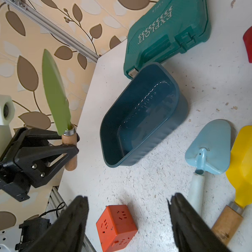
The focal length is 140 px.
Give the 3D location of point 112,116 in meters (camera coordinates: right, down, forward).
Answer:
(-0.041, -0.027, 0.422)

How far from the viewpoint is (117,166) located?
31.7 centimetres

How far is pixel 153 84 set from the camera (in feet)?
1.237

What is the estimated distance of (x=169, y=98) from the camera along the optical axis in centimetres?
33.5

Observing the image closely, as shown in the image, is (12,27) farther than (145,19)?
Yes

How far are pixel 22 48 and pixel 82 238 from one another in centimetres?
83.7

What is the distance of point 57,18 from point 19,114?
1.512 ft

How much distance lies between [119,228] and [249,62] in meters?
0.354

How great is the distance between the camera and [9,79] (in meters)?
0.637

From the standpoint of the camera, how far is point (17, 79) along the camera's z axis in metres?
0.652

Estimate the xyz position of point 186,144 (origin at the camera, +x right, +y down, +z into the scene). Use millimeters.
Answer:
(120, 33, 280)

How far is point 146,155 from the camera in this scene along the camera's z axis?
0.349 m

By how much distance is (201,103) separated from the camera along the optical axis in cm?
27.9

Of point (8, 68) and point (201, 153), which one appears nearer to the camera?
point (201, 153)

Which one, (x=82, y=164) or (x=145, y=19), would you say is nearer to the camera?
(x=145, y=19)

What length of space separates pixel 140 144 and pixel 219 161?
131mm

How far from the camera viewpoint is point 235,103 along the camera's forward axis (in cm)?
23.5

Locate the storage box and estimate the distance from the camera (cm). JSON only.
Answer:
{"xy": [141, 117], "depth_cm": 39.6}
